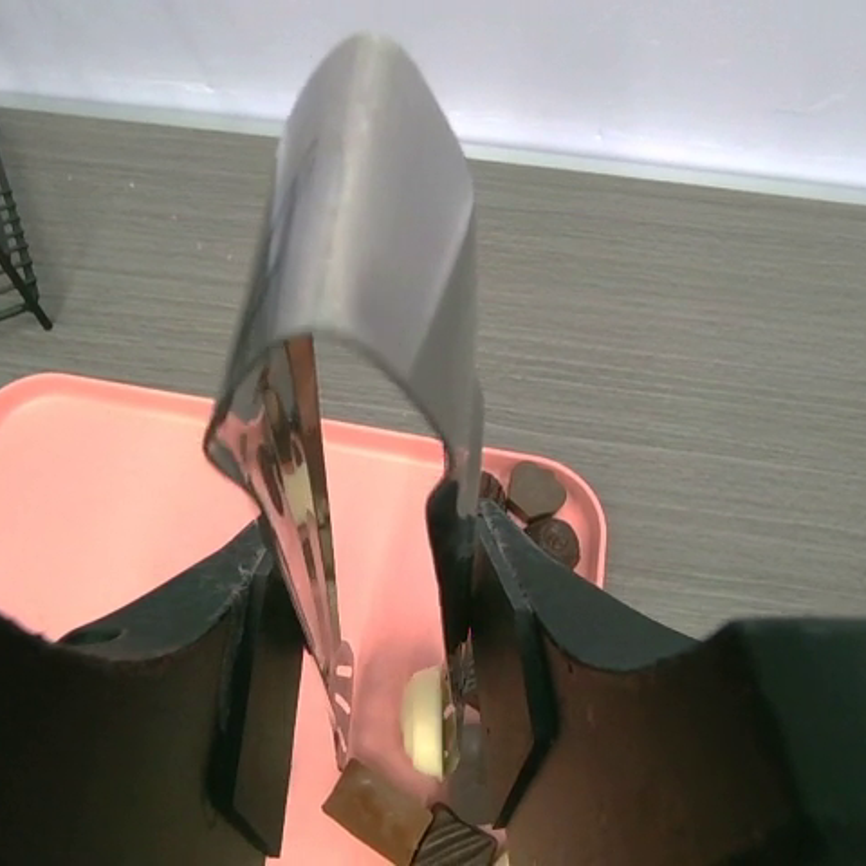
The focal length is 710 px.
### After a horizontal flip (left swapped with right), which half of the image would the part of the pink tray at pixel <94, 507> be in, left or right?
right

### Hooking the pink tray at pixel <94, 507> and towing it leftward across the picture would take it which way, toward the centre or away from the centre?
away from the centre

